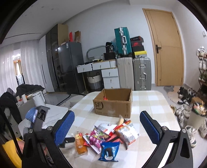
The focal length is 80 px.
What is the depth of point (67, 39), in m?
2.187
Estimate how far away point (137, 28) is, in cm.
158.6
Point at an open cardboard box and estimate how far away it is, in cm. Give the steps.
Position in the image: (112, 104)
Opposite edges: (92, 100), (132, 103)
Span in pixels = sqrt((132 - 92)**2 + (103 - 100)**2) = 40 px
Actual span ~ 22.1 cm
Depth = focal length * actual span / span in pixels = 80 * 22.1 / 40 = 44.2 cm
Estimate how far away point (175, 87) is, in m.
1.681
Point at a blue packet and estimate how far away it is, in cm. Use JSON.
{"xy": [110, 151], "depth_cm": 21.4}
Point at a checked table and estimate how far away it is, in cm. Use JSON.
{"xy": [148, 103], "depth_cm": 51.4}
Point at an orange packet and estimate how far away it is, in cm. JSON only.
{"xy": [80, 143], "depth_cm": 25.1}
